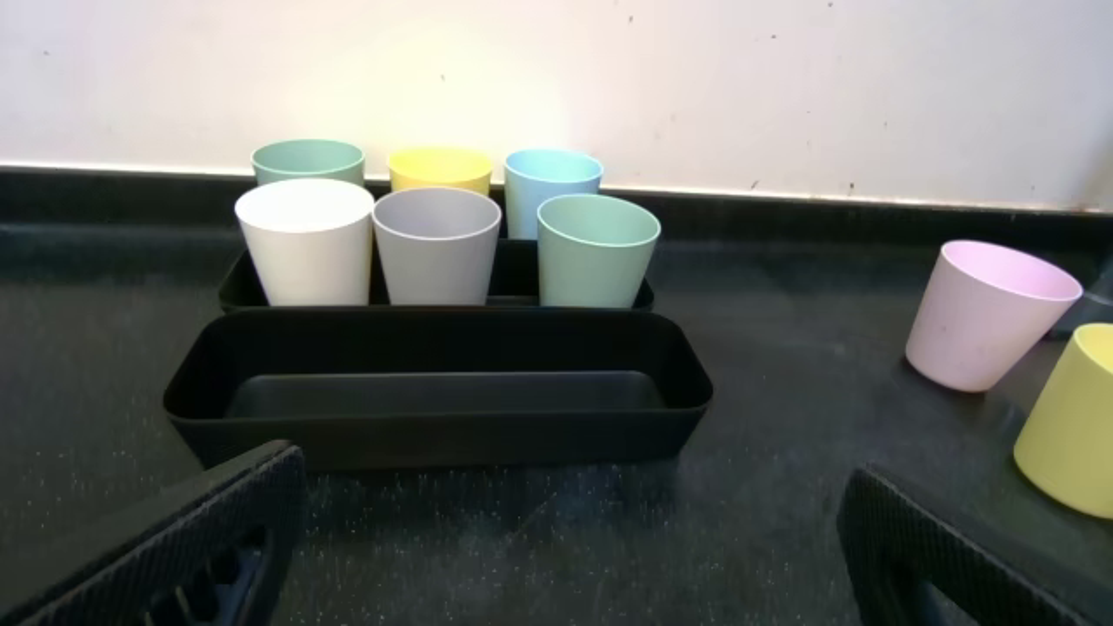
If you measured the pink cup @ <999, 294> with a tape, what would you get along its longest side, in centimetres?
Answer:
It's 11 centimeters long.
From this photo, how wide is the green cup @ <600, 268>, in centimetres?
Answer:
Probably around 7 centimeters.
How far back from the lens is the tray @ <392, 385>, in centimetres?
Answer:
Close to 33 centimeters.
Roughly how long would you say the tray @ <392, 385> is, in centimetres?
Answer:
I'd say 26 centimeters.
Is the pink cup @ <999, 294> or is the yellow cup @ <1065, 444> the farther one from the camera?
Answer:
It would be the pink cup.
